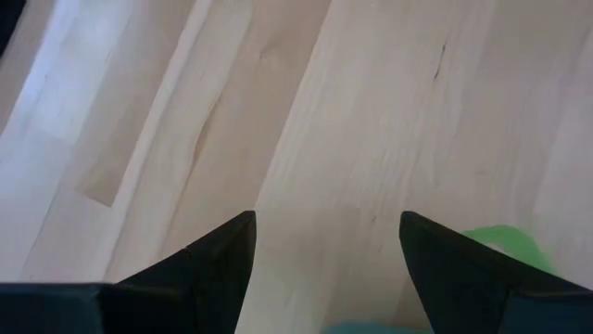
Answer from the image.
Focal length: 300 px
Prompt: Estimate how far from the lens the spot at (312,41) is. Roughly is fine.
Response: 19 cm.

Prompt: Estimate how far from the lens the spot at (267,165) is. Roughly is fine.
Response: 18 cm.

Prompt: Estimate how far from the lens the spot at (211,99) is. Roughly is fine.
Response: 20 cm.

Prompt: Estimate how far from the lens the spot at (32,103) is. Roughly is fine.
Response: 23 cm.

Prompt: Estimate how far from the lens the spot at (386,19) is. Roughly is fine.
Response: 18 cm.

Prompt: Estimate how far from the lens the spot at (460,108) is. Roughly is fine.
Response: 17 cm.

